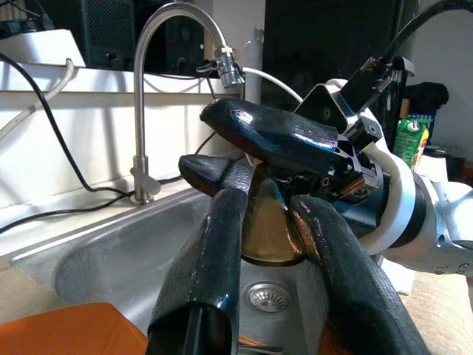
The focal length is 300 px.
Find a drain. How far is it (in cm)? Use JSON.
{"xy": [268, 297], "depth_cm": 61.0}
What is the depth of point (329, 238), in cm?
7.3
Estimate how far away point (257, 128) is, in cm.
12.3
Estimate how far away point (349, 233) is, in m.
0.075
